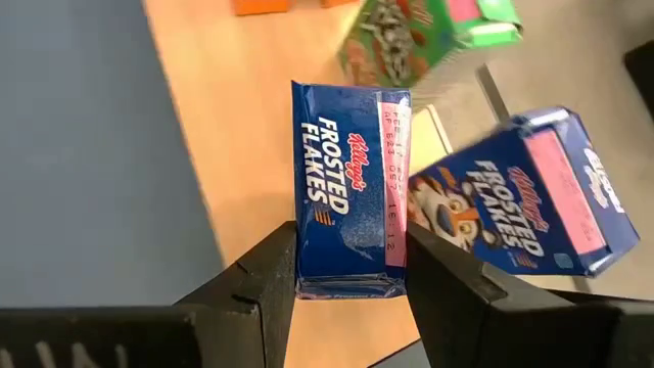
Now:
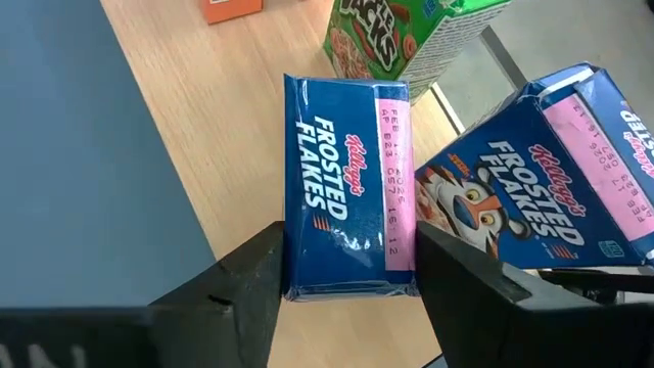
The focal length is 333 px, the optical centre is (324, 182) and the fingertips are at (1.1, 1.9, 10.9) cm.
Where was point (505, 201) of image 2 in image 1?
[482, 213]
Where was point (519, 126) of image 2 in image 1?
[503, 150]
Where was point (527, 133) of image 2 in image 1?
[509, 157]
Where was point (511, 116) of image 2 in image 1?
[497, 140]
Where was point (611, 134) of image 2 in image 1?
[576, 167]
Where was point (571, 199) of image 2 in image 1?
[538, 217]
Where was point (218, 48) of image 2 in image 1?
[242, 40]
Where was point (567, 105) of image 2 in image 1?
[545, 138]
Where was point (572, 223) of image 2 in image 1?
[536, 237]
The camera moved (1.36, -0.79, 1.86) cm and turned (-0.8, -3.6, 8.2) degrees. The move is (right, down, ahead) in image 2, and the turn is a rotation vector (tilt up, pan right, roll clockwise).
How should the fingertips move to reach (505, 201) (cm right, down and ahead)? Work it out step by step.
In image 1: (482, 213)
Lens distortion: small
Without the rotation = (482, 213) rotated by (0.8, 3.6, -8.2) degrees = (511, 184)
Parallax in y = 184 − 201 = -17 px
Pixels from centre = 184 − 182 = 2 px
Depth = (focal length × move down − pixels from centre × move ahead) ÷ parallax = (333 × (-0.79) − 2 × 1.86) ÷ (-17) = (-263.07 − 3.72) ÷ (-17) = -266.79 ÷ (-17) = 15.7 cm
Right of the camera = (x − centre x) × depth ÷ focal length = (505 − 324) × 15.7 ÷ 333 = 8.5 cm
Down from the camera = (y − centre y) × depth ÷ focal length = (201 − 182) × 15.7 ÷ 333 = 0.9 cm
Offset = (right, down, depth) − fingertips = (8.5, 0.9, 15.7) − (1.1, 1.9, 10.9) = (7.4, -1.0, 4.8) cm
Between the fingers? no
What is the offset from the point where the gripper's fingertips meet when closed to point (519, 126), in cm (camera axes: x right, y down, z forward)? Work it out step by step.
In image 1: (503, 150)
Lens distortion: small
Without the rotation = (503, 150) rotated by (0.8, 3.6, -8.2) degrees = (524, 116)
Parallax in y = 116 − 126 = -10 px
Pixels from centre = 116 − 182 = -66 px
Depth = (focal length × move down − pixels from centre × move ahead) ÷ parallax = (333 × (-0.79) − (-66) × 1.86) ÷ (-10) = (-263.07 − (-122.76)) ÷ (-10) = -140.31 ÷ (-10) = 14.0 cm
Right of the camera = (x − centre x) × depth ÷ focal length = (519 − 324) × 14.0 ÷ 333 = 8.2 cm
Down from the camera = (y − centre y) × depth ÷ focal length = (126 − 182) × 14.0 ÷ 333 = -2.4 cm
Offset = (right, down, depth) − fingertips = (8.2, -2.4, 14.0) − (1.1, 1.9, 10.9) = (7.1, -4.3, 3.1) cm
Between the fingers? no
